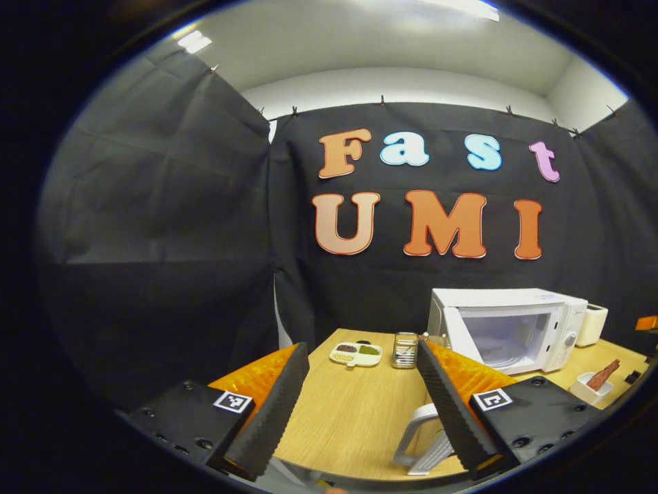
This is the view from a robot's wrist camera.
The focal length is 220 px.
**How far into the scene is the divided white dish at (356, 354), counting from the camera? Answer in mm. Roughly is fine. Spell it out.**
Six hundred twenty-four millimetres

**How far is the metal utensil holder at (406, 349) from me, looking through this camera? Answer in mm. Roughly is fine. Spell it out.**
Five hundred sixty-two millimetres

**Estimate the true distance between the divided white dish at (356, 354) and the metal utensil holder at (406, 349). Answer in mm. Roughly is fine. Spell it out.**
One hundred sixty-three millimetres

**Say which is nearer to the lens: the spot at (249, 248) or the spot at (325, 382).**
The spot at (325, 382)

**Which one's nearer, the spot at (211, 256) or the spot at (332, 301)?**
The spot at (211, 256)

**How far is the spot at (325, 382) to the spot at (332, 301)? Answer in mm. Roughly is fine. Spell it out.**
Five hundred ninety-one millimetres

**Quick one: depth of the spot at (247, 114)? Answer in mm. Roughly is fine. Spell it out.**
Nine hundred eighty-eight millimetres

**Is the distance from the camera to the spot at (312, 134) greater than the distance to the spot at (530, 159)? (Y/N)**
Y

